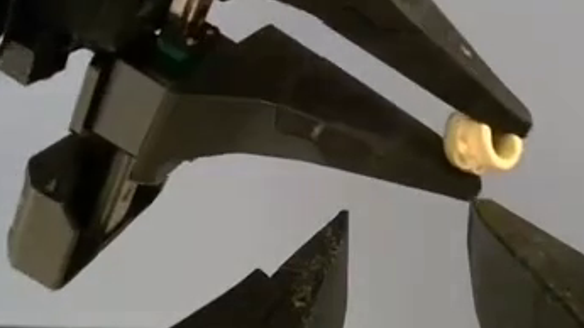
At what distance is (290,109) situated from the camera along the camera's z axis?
12.4 centimetres

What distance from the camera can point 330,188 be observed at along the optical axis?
0.34m

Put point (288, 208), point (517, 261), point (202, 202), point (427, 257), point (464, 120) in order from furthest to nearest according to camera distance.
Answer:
point (202, 202)
point (288, 208)
point (427, 257)
point (464, 120)
point (517, 261)

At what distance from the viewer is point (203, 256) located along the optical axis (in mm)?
359

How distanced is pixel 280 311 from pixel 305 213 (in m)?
0.28

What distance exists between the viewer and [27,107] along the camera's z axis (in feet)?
1.71

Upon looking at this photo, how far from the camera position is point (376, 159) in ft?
0.41

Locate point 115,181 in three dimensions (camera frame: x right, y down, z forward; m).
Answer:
(-0.043, 0.004, 0.140)

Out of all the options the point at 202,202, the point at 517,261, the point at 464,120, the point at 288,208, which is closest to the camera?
the point at 517,261

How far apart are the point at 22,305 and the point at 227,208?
0.16m

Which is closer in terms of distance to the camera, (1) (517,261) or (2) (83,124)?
(1) (517,261)

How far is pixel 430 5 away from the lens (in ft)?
0.39

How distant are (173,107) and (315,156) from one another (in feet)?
0.11

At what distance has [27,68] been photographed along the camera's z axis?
0.391 ft

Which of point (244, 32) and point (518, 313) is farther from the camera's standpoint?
point (244, 32)

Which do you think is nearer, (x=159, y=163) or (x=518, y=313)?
(x=518, y=313)

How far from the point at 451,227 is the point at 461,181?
0.18 meters

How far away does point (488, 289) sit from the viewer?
0.09 meters

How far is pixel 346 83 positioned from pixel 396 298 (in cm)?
18.5

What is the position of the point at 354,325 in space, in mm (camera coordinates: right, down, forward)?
(34, 86, 295)

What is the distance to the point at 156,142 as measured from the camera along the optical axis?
0.398ft

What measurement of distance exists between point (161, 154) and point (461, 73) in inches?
2.63

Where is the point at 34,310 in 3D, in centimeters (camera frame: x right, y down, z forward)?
(-17.3, 9.9, 39.6)
